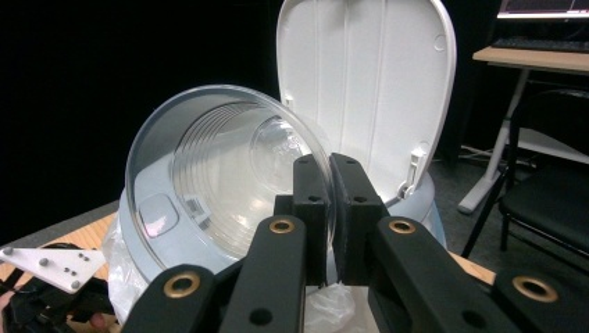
[request] Check which of the point at column 100, row 154 and the open lid at column 368, row 83 is farther from the camera.
[reply] the point at column 100, row 154
[request] camera to the point at column 424, row 31 distance pls
[reply] 16.2 centimeters
[request] farther from camera: the point at column 475, row 250 than the point at column 524, row 129?
[reply] no
[request] For this image, determine the depth of the point at column 561, row 208.
[reply] 81.8 centimeters
[request] What depth does the camera see the point at column 64, row 261 at?
[reply] 29.4 centimeters
